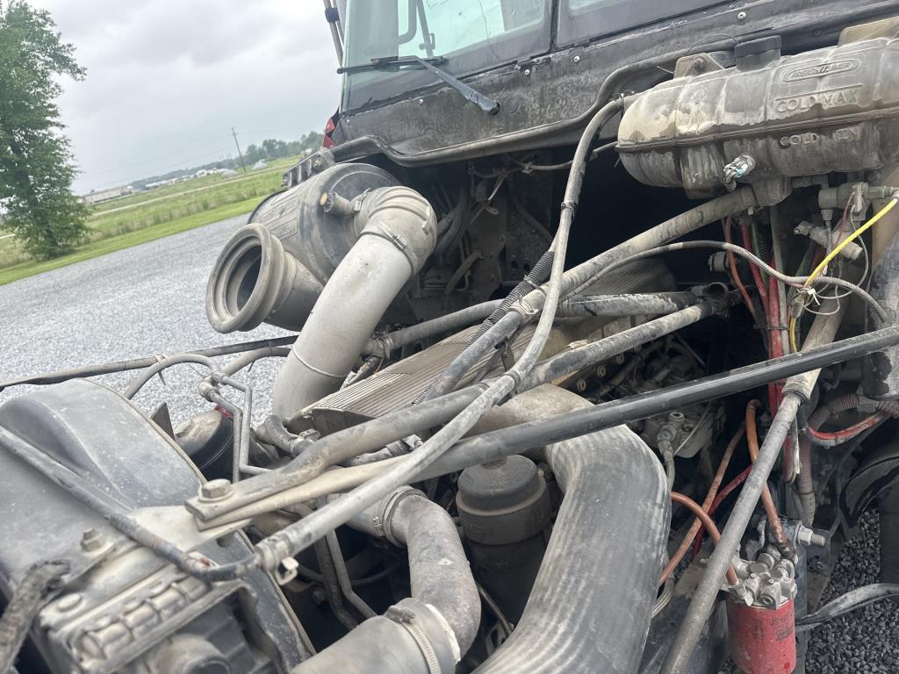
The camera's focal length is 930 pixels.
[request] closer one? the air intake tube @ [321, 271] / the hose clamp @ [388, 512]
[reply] the hose clamp
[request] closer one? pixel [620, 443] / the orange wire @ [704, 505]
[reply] pixel [620, 443]
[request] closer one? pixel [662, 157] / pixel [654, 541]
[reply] pixel [654, 541]
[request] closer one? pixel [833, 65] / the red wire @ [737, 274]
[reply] pixel [833, 65]
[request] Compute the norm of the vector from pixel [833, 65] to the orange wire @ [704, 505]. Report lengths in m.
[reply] 0.82 m
